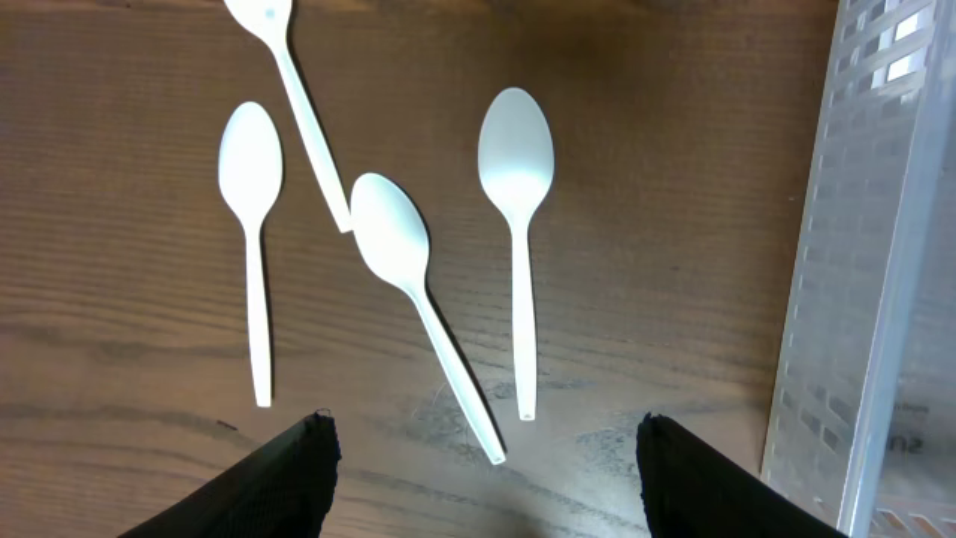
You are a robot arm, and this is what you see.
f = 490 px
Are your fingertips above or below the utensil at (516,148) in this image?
Below.
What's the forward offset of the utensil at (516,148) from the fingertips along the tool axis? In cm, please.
17.2 cm.
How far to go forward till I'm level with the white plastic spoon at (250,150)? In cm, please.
19.2 cm.
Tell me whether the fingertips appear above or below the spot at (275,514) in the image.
Above.
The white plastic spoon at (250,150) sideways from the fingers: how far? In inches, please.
Left 4.9 in.
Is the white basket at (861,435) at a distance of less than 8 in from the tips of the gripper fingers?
Yes.
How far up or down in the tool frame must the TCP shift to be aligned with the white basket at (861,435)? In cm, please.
Down 4.3 cm.
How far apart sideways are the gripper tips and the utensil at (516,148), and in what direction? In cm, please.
Right 1.7 cm.
